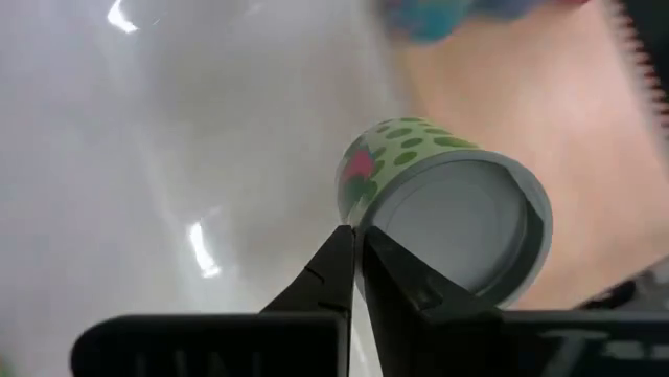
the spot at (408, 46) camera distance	23.4 cm
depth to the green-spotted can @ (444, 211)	12.3 cm
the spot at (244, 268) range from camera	33.7 cm
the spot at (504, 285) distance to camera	12.5 cm
